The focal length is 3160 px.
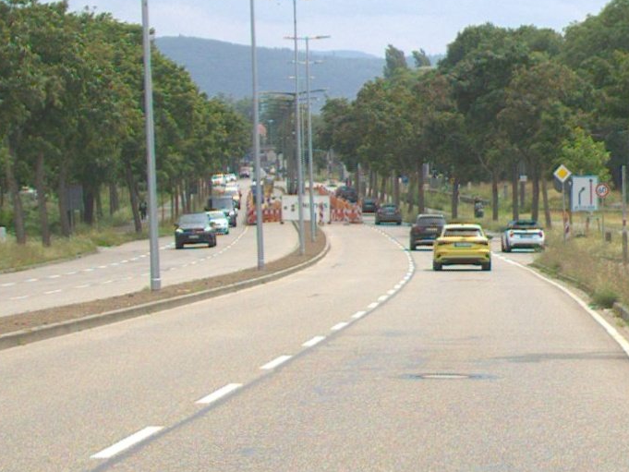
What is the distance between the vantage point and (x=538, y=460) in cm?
1940

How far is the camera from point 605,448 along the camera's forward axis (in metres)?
20.6

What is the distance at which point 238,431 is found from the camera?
2199 centimetres

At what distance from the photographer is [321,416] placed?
24.0m

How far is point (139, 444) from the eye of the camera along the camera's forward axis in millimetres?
20941

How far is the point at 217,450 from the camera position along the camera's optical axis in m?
20.1

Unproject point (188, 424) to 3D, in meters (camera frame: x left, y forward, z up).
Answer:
(0.90, 22.91, -1.35)

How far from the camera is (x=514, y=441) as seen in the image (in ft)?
69.2

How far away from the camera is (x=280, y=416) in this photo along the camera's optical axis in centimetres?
2418

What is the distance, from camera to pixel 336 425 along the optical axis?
75.3 ft
